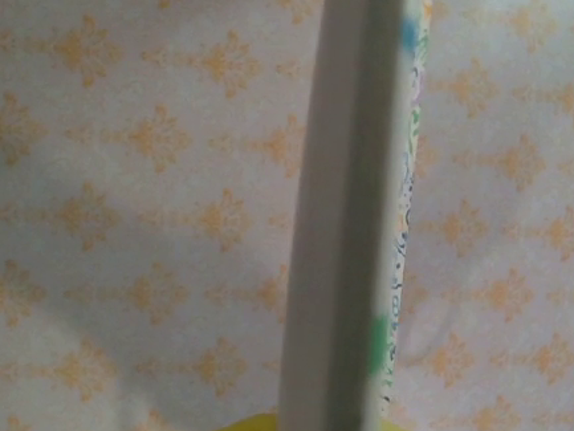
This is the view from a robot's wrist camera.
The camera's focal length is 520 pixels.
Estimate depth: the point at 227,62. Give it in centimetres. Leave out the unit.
48.4
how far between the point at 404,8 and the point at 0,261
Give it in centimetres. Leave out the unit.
48.0
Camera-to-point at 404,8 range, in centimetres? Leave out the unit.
6.1
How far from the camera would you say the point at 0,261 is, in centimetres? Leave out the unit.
45.8
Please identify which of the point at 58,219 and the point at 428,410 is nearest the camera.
point at 58,219
